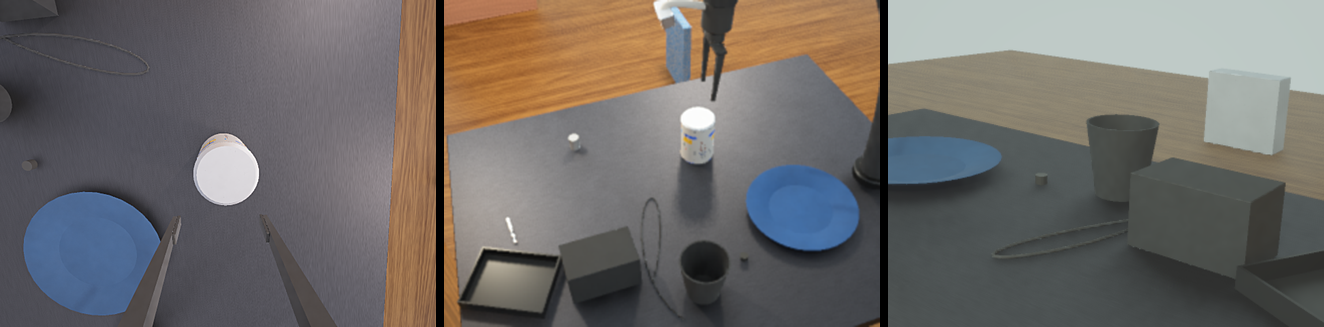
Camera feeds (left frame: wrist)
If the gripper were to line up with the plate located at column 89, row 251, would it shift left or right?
left
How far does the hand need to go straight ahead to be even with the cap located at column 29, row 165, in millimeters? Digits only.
176
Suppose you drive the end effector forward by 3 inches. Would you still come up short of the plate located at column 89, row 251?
Yes
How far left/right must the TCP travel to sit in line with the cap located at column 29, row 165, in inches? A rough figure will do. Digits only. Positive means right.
-11
